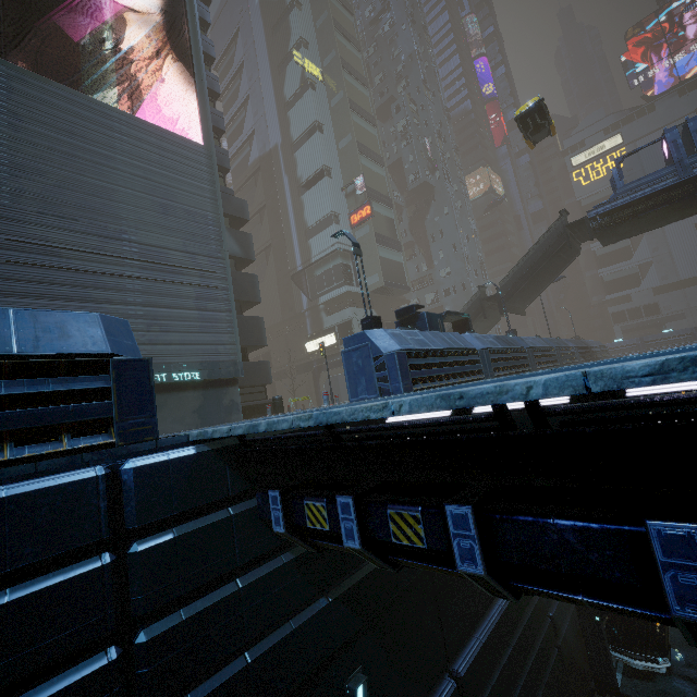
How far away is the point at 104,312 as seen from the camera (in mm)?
14086

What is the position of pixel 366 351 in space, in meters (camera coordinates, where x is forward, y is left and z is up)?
(10.08, -0.52, -0.08)

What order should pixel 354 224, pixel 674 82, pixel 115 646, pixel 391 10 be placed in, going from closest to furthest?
pixel 115 646 < pixel 354 224 < pixel 391 10 < pixel 674 82

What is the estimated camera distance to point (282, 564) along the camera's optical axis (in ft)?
17.3

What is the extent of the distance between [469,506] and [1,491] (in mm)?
4405

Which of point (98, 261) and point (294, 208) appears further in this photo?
point (294, 208)

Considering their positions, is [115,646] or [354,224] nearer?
[115,646]

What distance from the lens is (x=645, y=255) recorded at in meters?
70.8

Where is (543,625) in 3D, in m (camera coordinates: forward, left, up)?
(11.30, -6.34, -8.98)

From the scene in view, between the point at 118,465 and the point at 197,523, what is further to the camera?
the point at 197,523

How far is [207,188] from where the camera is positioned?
1891cm

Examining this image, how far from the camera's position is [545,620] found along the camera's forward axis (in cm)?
1151

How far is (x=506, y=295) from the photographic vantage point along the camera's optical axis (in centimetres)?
2667

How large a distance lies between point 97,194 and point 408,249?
49864 mm

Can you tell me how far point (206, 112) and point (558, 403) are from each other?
23.5 metres

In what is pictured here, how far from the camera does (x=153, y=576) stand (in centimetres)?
408

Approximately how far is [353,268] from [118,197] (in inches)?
1112

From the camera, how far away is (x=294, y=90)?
147 ft

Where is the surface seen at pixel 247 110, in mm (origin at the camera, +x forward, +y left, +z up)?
(52312, 15122, 35720)

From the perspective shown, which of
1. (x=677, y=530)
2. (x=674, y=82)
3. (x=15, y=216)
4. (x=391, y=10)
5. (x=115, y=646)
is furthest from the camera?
(x=674, y=82)

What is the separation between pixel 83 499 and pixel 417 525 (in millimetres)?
3571

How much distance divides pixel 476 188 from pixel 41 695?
89761mm

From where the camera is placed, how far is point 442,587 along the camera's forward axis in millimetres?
8227
